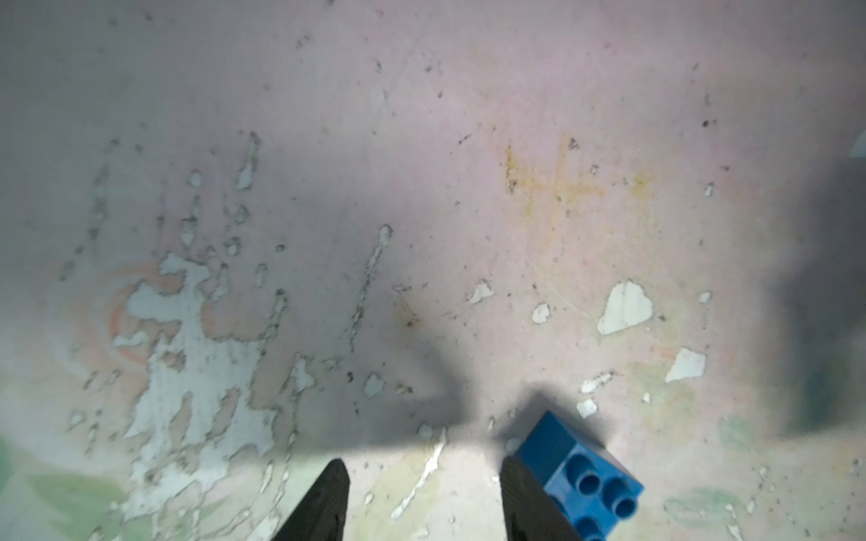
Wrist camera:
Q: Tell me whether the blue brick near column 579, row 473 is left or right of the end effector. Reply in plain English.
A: Relative to the gripper, the blue brick near column 579, row 473 is on the right.
